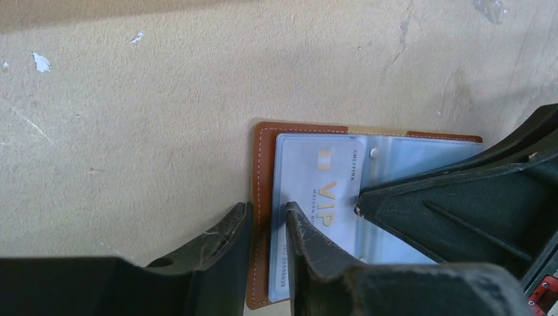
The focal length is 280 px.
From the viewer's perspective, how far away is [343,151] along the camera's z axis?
0.545 ft

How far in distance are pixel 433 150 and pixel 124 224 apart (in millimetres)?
193

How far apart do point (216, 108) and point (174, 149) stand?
1.12 inches

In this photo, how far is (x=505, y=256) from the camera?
0.14 m

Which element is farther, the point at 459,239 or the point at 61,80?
the point at 459,239

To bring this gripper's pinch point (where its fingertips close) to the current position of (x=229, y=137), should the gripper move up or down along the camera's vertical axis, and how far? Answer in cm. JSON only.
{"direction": "up", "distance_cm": 3.7}

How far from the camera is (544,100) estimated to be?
24.6 centimetres

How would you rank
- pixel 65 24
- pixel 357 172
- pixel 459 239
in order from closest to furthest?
pixel 65 24 < pixel 459 239 < pixel 357 172

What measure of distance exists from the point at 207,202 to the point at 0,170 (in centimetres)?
8.2

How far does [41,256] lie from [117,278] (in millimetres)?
130

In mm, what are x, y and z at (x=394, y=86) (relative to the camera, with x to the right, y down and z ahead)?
(71, -47, 180)

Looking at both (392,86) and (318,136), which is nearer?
(318,136)

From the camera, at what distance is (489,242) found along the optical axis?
14.0 cm

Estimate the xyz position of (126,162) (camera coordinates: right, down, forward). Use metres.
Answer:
(-0.071, 0.001, 0.127)

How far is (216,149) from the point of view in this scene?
14.2 cm

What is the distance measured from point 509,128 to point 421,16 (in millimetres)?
132

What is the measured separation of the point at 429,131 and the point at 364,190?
69mm

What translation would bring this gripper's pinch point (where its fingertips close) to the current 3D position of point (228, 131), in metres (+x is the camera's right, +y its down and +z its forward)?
(-0.020, -0.040, -0.005)

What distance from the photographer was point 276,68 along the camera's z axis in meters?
0.15

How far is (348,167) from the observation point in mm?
169

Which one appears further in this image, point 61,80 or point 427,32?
point 427,32

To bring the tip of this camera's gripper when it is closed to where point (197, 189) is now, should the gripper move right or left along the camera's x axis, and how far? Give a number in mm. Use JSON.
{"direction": "left", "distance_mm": 35}

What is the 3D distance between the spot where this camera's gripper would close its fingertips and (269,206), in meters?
0.008

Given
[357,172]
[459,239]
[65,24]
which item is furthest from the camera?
[357,172]

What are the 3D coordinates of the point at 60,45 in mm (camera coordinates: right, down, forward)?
(-88, -46, 111)

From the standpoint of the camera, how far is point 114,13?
116mm

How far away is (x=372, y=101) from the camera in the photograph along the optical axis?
175 millimetres
